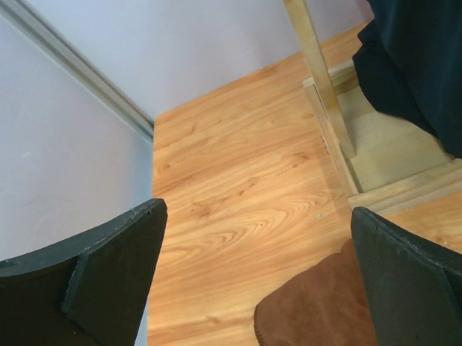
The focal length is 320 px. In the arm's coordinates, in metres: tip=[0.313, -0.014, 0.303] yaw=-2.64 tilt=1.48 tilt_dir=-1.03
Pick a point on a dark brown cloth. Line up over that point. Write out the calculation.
Dark brown cloth: at (313, 312)
Going straight down, the gripper lands at: (353, 309)
Offset right in the picture ≈ -0.043 m
Offset up in the picture ≈ 0.001 m
Picture right, in the arm's axes = (cos(yaw), sin(yaw)) = (cos(-2.64), sin(-2.64)) = (-0.877, -0.481)
Picture up, in the arm's axes = (-sin(yaw), cos(yaw)) = (0.481, -0.877)
Move = offset right × picture right + offset up × picture up = -0.043 × (-0.877, -0.481) + 0.001 × (0.481, -0.877) = (0.038, 0.020) m
Goal = tip + move = (0.313, -0.014) + (0.038, 0.020) = (0.351, 0.006) m
Distance to move = √(0.038² + 0.020²) = 0.043 m
Lined up before moving (within 0.02 m)? 0.043 ≥ 0.02, so no
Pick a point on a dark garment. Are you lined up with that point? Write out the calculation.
Dark garment: at (432, 81)
Going straight down, the gripper lands at: (353, 309)
Offset right in the picture ≈ 0.121 m
Offset up in the picture ≈ 0.182 m
Picture right, in the arm's axes = (cos(yaw), sin(yaw)) = (cos(-2.64), sin(-2.64)) = (-0.877, -0.481)
Picture up, in the arm's axes = (-sin(yaw), cos(yaw)) = (0.481, -0.877)
Move = offset right × picture right + offset up × picture up = 0.121 × (-0.877, -0.481) + 0.182 × (0.481, -0.877) = (-0.019, -0.218) m
Goal = tip + move = (0.313, -0.014) + (-0.019, -0.218) = (0.294, -0.232) m
Distance to move = √((-0.019)² + (-0.218)²) = 0.219 m
Lined up (within 0.02 m)? 0.219 ≥ 0.02, so no
